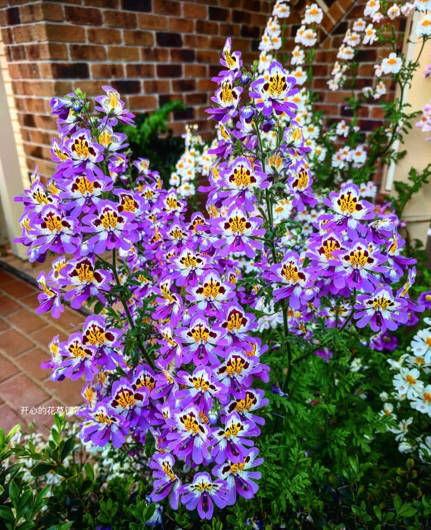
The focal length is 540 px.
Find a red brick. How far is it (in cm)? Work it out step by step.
Pixel: (65, 32)
Edges: (46, 31), (84, 35)
Span in pixels = √((84 - 46)² + (35 - 31)²) = 38 px
Physical span ≈ 16.2 cm
Depth = focal length · physical span / span in pixels = 540 · 16.2 / 38 = 230.2 cm
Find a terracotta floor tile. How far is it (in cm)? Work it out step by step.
Pixel: (66, 391)
Edges: (43, 384), (82, 396)
Span in pixels = √((82 - 43)² + (396 - 384)²) = 41 px
Physical span ≈ 15.5 cm
Depth = focal length · physical span / span in pixels = 540 · 15.5 / 41 = 204.1 cm
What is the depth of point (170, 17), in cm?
257.1
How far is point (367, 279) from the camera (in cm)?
110.4
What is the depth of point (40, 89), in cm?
233.6
